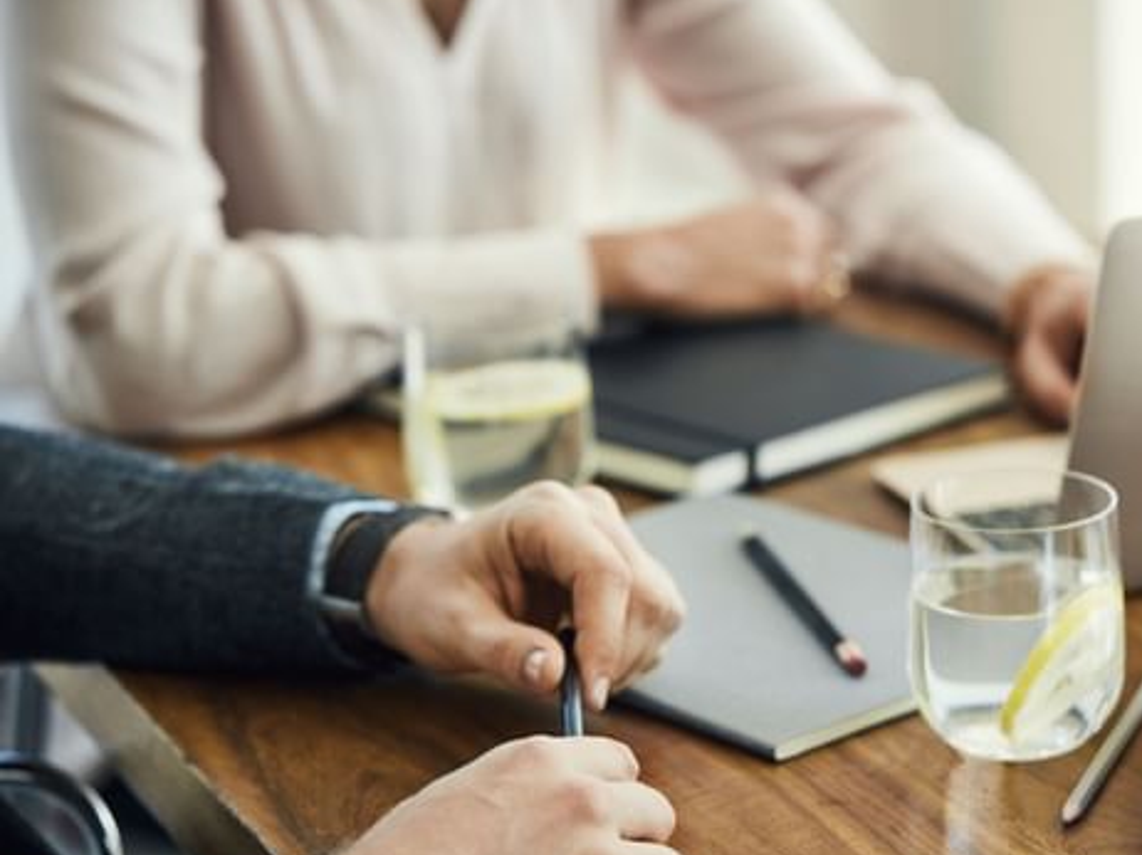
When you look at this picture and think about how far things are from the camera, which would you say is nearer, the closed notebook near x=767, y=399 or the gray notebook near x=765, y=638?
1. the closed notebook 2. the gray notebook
2

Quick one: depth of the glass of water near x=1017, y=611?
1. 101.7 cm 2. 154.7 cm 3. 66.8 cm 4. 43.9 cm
1

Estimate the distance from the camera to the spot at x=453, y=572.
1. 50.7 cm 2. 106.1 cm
2

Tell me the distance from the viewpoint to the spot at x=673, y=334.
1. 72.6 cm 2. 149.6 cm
2

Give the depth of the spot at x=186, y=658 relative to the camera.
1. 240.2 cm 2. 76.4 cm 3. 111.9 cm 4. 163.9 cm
3

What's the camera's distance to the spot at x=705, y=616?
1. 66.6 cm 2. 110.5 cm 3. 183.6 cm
2

